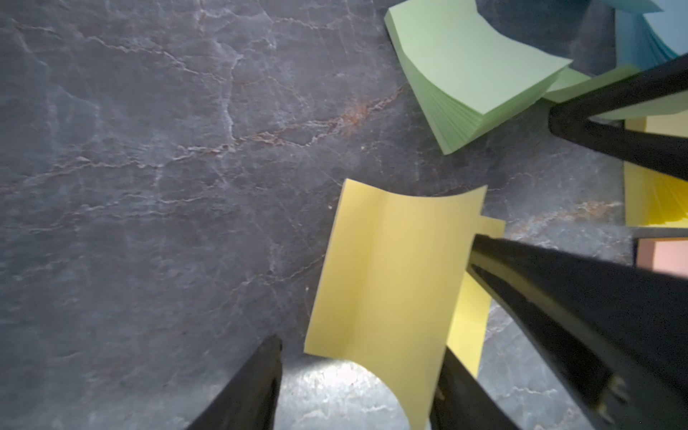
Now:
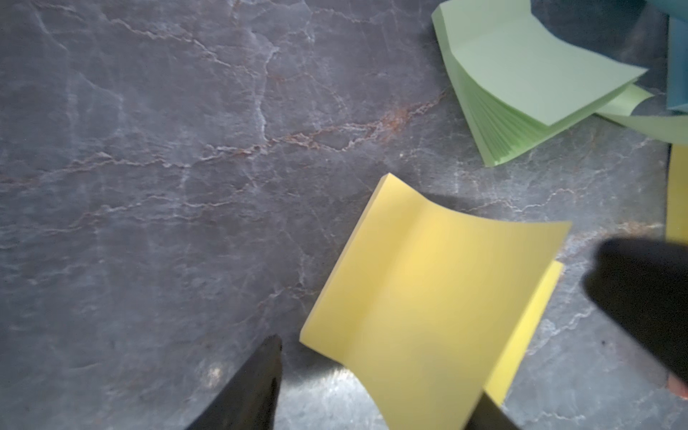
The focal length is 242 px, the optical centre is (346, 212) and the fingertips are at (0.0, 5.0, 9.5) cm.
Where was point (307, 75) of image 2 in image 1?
[270, 78]
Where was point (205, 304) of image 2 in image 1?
[181, 293]
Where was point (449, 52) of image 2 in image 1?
[401, 51]
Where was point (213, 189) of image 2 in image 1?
[185, 186]
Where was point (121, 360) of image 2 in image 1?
[102, 348]
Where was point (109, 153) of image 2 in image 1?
[87, 157]
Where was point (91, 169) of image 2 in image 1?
[71, 172]
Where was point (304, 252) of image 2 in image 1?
[273, 241]
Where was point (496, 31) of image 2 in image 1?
[444, 30]
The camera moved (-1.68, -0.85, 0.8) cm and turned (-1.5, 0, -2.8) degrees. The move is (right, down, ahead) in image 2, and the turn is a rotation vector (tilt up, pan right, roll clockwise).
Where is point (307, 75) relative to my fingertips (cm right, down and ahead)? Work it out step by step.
In image 1: (270, 78)
Lens distortion: small
With the camera's turn undone = (270, 78) rotated by (1.5, 0, 2.8) degrees = (276, 66)
Shift in x = 276 - 307 = -31 px
Pixels from centre = 276 - 346 = -70 px
Depth = (focal length * move right - pixels from centre * move ahead) / shift = (242 * (-1.68) - (-70) * 0.8) / (-31) = (-406.56 - (-56)) / (-31) = -350.56 / (-31) = 11.3 cm
Right of the camera ~ -1.9 cm
Down from the camera ~ -6.0 cm
Offset = (right, down, depth) - fingertips = (-1.9, -6.0, 11.3) - (0.0, 5.0, 9.5) = (-1.9, -11.0, 1.8) cm
Between the fingers? no
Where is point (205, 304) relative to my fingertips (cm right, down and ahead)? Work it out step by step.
In image 1: (181, 293)
Lens distortion: small
With the camera's turn undone = (181, 293) rotated by (1.5, 0, 2.8) degrees = (179, 278)
Shift in x = 179 - 205 = -26 px
Pixels from centre = 179 - 346 = -167 px
Depth = (focal length * move right - pixels from centre * move ahead) / shift = (242 * (-1.68) - (-167) * 0.8) / (-26) = (-406.56 - (-133.6)) / (-26) = -272.96 / (-26) = 10.5 cm
Right of the camera ~ -6.1 cm
Down from the camera ~ 3.7 cm
Offset = (right, down, depth) - fingertips = (-6.1, 3.7, 10.5) - (0.0, 5.0, 9.5) = (-6.1, -1.3, 1.0) cm
Between the fingers? no
